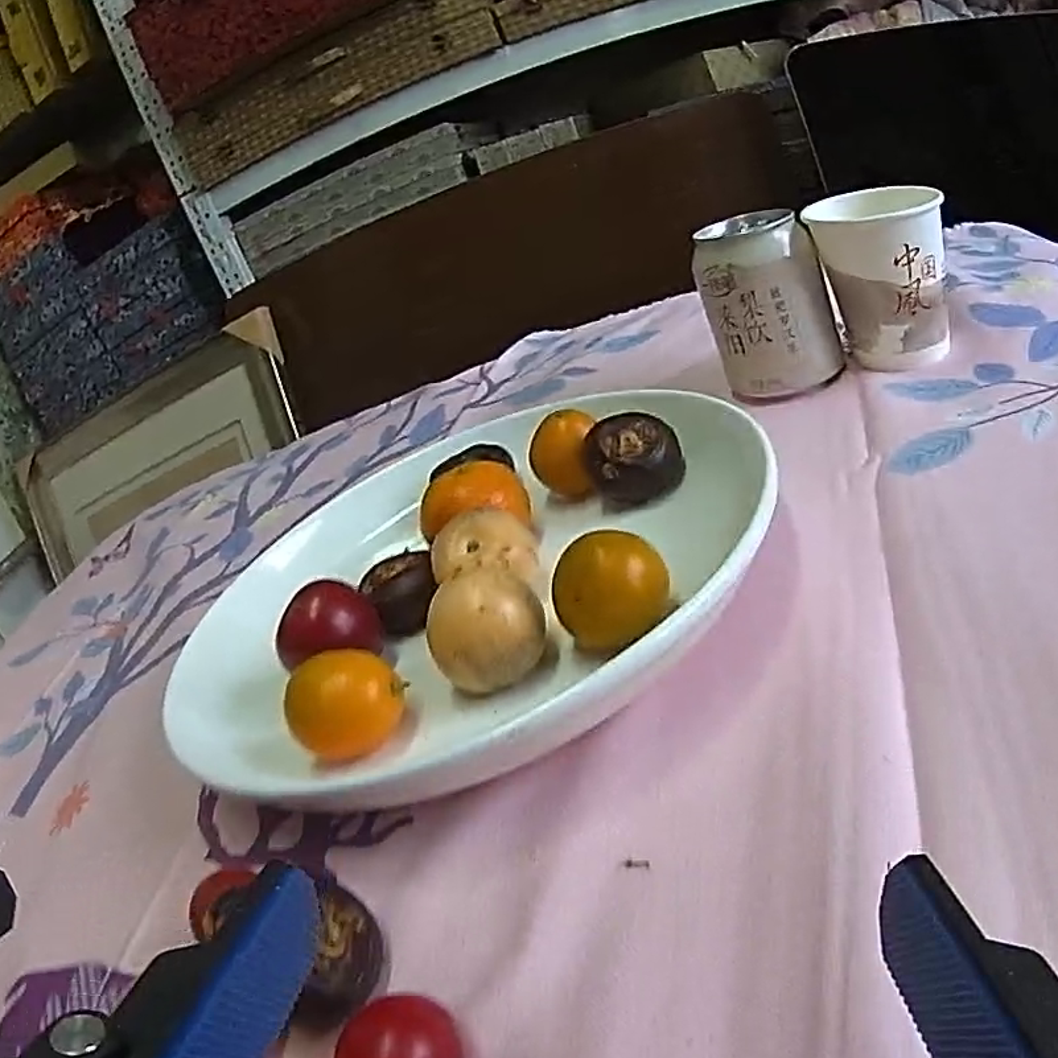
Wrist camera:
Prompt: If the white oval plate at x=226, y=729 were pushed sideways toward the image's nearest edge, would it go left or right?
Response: left

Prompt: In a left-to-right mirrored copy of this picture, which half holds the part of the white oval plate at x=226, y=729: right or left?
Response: right

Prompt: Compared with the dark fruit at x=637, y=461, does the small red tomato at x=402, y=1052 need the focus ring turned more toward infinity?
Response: no

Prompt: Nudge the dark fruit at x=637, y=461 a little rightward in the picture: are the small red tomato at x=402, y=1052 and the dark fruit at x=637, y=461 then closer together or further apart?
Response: further apart

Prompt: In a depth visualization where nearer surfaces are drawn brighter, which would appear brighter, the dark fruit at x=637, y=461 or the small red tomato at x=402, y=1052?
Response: the small red tomato

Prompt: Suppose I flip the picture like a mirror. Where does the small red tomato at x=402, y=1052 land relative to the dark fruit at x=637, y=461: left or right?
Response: right

